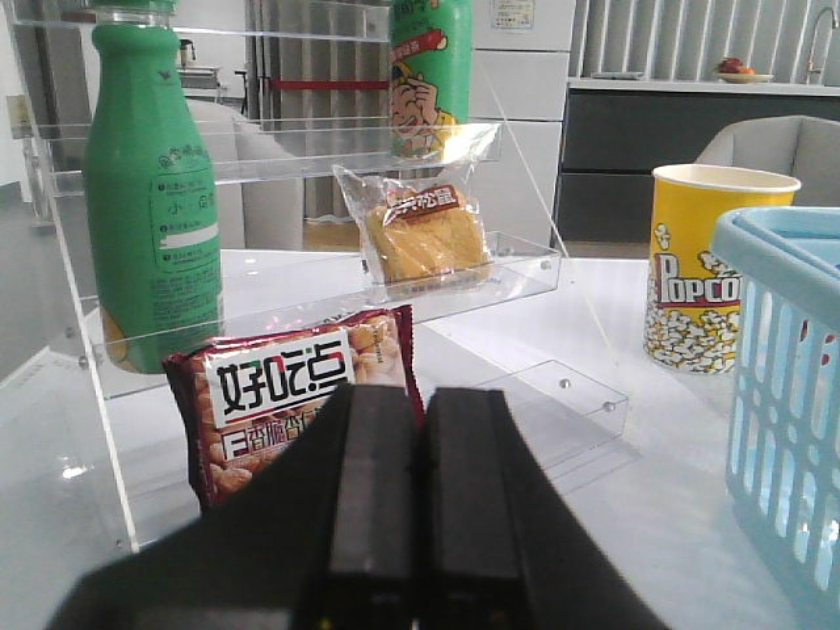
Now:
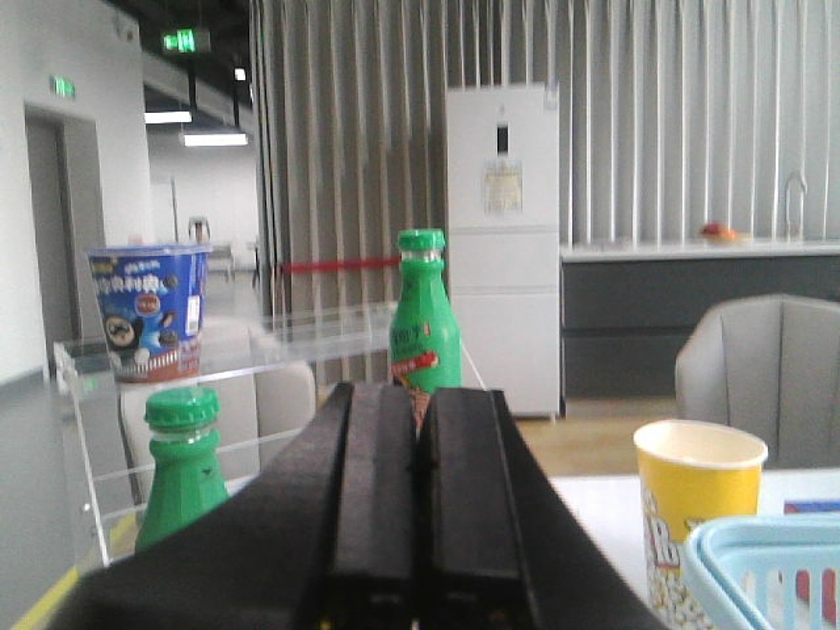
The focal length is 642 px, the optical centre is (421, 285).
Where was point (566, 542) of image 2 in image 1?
on the gripper
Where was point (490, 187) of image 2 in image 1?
[499, 0]
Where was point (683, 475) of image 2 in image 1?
[705, 202]
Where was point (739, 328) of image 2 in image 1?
[752, 147]
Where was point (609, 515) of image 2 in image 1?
[606, 284]
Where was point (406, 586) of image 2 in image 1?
on the gripper
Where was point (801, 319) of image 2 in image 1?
[819, 134]
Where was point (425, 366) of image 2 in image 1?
[428, 50]
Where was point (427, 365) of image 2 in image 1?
[430, 48]
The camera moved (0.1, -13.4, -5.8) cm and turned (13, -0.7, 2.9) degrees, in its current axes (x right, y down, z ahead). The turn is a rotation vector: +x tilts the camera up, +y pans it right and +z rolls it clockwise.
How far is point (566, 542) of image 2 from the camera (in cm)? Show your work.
In image 1: it moves with the camera, so can't triangulate
Estimated depth ≈ 7.6 cm
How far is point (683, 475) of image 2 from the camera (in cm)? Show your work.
In image 1: (705, 202)
Lens distortion: small
Corrected for the turn = (705, 202) rotated by (-13, 0.7, -2.9) degrees = (712, 334)
Disparity in y = 334 − 475 = -141 px
Pixels from centre = 334 − 285 = 49 px
Depth = (focal length × move down − pixels from centre × move ahead) ÷ disparity = (642 × (-13.4) − 49 × (-5.8)) ÷ (-141) = (-8602.8 − (-284.2)) ÷ (-141) = -8318.6 ÷ (-141) = 59.0 cm
